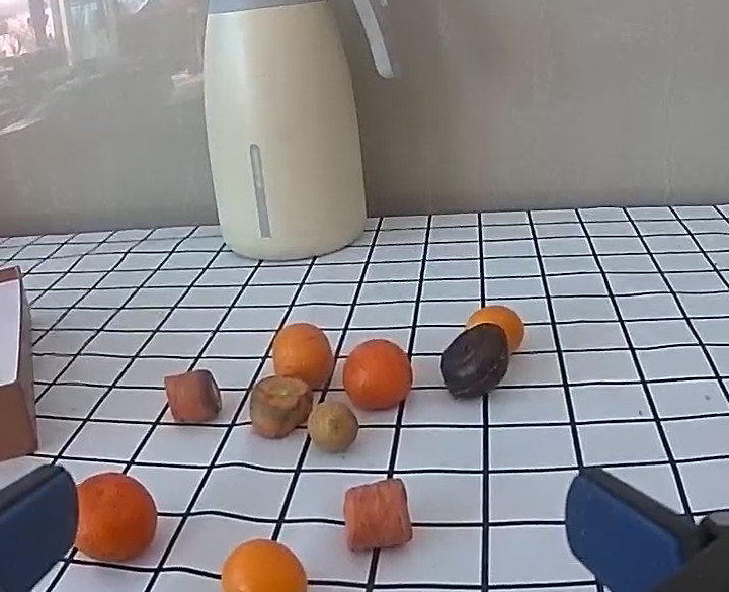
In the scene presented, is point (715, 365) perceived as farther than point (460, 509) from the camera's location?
Yes

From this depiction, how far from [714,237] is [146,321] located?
0.48 metres

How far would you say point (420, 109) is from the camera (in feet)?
2.34

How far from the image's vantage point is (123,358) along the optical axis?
50.4cm

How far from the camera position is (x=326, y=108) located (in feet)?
2.00

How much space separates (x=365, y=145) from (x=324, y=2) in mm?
172

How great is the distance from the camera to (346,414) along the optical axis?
0.38 meters

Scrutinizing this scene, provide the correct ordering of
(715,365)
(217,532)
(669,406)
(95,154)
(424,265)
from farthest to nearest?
(95,154)
(424,265)
(715,365)
(669,406)
(217,532)

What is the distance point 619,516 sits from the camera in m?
0.11

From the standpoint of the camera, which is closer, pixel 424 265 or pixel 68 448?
pixel 68 448

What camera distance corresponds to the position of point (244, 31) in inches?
22.68

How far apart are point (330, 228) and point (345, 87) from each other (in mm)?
121

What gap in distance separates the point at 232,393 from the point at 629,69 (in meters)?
0.48

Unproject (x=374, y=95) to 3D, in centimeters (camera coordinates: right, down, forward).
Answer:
(1.0, -19.3, 71.4)

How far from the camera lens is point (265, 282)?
23.90 inches

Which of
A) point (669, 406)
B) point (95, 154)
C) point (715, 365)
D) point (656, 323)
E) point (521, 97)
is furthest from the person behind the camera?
point (95, 154)

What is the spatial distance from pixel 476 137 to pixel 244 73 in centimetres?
24.2

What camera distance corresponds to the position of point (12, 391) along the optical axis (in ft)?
1.25

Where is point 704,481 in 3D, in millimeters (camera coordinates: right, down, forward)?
(163, 88, 329)

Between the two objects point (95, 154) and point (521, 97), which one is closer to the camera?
point (521, 97)

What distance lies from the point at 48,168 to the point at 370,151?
0.37m

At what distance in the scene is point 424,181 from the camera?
739 millimetres

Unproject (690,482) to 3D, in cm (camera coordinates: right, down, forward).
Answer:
(15.6, 8.8, 33.0)
